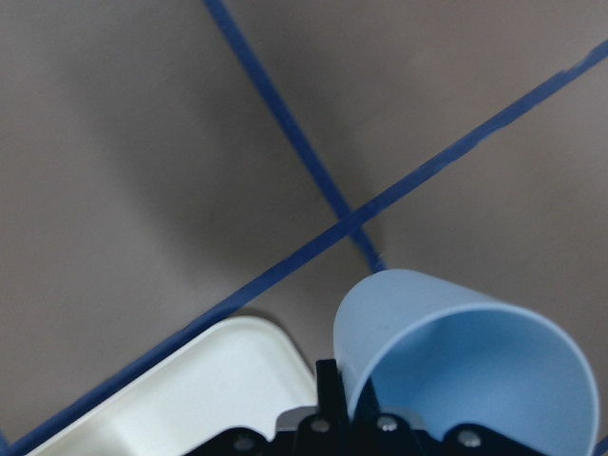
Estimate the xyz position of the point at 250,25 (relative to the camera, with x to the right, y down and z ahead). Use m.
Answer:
(-0.034, -0.124, 0.267)

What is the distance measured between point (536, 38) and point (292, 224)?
0.206 m

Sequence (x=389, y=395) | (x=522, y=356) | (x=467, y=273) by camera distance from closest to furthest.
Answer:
(x=522, y=356) < (x=389, y=395) < (x=467, y=273)

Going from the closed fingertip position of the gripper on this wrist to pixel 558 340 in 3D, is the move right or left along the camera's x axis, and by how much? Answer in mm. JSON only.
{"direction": "right", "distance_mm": 77}

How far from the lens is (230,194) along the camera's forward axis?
0.271 metres

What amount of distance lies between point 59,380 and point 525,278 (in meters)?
0.305

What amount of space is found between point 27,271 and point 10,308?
23 mm

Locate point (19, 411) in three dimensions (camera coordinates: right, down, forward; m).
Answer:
(-0.169, 0.107, 0.258)

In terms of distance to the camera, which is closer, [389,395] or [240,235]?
[389,395]

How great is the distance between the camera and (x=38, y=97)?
252 mm

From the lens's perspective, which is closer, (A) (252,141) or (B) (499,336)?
(B) (499,336)

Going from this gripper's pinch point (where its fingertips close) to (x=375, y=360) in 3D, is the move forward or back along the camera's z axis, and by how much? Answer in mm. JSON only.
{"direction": "back", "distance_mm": 30}

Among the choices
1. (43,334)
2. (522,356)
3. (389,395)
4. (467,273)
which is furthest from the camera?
(467,273)

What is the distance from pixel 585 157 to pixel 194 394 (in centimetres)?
30.5

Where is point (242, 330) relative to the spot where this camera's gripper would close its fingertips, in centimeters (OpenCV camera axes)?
(-5.2, 0.4, 11.0)

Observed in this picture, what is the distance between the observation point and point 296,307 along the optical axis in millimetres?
280

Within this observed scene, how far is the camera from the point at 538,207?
0.989 feet

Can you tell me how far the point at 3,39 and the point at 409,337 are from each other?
0.899 ft

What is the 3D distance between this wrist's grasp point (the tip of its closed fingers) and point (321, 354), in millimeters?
126

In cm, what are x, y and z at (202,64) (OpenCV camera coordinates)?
(-6.2, -9.9, 26.4)

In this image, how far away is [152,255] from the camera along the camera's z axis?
266mm

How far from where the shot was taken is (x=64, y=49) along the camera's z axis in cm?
25.3

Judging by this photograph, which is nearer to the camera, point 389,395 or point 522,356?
point 522,356

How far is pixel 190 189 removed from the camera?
0.877 feet

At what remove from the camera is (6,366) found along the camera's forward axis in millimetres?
256

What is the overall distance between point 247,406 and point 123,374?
77 millimetres

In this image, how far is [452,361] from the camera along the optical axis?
19.2cm
